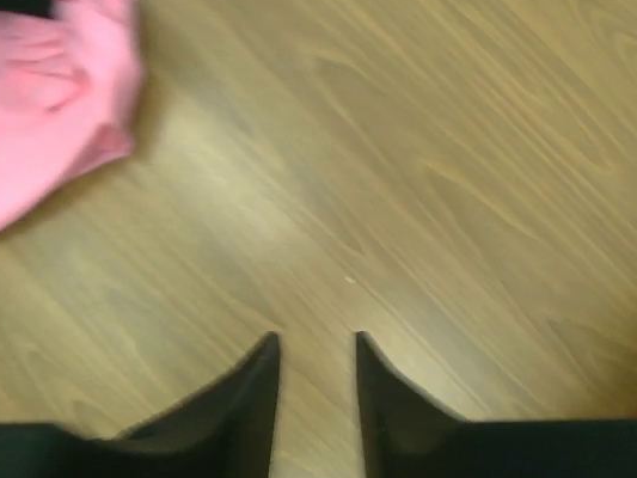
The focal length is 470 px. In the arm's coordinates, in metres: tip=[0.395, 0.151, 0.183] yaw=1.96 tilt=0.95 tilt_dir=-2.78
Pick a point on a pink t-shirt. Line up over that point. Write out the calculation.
Pink t-shirt: pixel (32, 99)
Where the gripper would land: (316, 331)
Error right in the picture ≈ -0.177 m
Error up in the picture ≈ 0.147 m
Picture right, in the arm's axes = (cos(yaw), sin(yaw)) = (cos(1.96), sin(1.96)) = (-0.379, 0.925)
Picture up, in the arm's axes = (-sin(yaw), cos(yaw)) = (-0.925, -0.379)
Move = error right × picture right + error up × picture up = -0.177 × (-0.379, 0.925) + 0.147 × (-0.925, -0.379) = (-0.069, -0.219) m
Target = tip + move = (0.395, 0.151) + (-0.069, -0.219) = (0.326, -0.068) m
Length of the move = √((-0.069)² + (-0.219)²) = 0.230 m
Lined up to begin with (within 0.02 m)? 0.230 ≥ 0.02, so no
